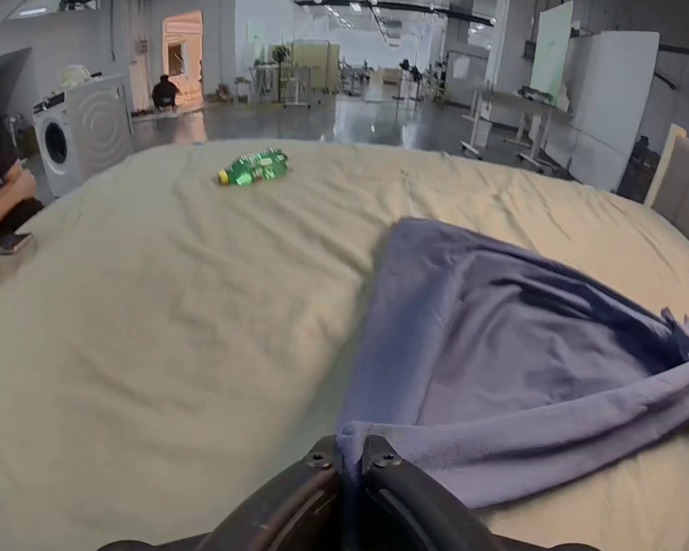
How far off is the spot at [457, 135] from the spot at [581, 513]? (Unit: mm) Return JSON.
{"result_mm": 4393}
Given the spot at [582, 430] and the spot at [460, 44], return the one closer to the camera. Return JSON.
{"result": "spot at [582, 430]"}
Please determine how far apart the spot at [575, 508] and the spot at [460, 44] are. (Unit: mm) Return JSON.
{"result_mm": 7519}
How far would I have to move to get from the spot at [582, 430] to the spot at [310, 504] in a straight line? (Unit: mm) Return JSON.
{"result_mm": 227}
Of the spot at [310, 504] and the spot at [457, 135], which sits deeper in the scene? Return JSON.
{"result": "spot at [457, 135]"}
